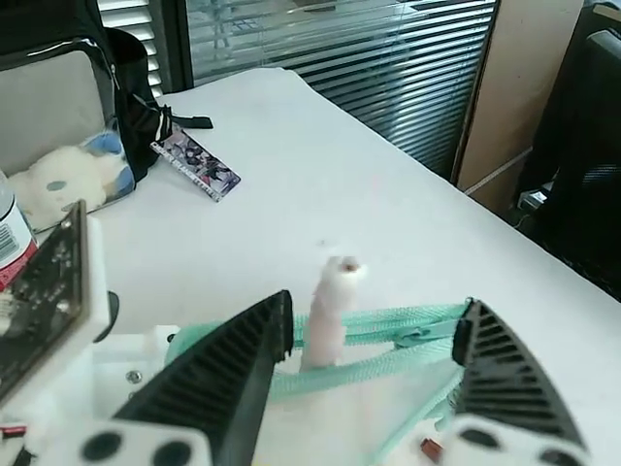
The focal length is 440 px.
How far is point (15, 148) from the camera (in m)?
0.39
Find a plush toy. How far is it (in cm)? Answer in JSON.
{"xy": [58, 175], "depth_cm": 41.4}
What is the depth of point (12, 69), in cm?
34.6
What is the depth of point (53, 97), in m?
0.38
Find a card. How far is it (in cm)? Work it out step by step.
Location: (195, 165)
Endpoints: (166, 138), (229, 191)
Size in the image = √((229 - 166)² + (191 - 138)²) = 82 px
Physical size ≈ 9.6 cm
Distance = focal length × physical size / size in the image = 440 × 9.6 / 82 = 51.5 cm
